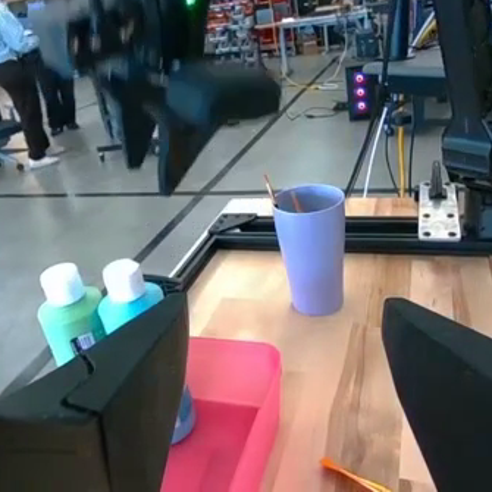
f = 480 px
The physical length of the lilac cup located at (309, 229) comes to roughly 0.14 m.
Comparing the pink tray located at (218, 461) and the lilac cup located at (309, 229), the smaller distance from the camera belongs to the pink tray.
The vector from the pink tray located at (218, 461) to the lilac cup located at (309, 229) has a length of 0.23 m.
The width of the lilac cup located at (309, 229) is 0.06 m.
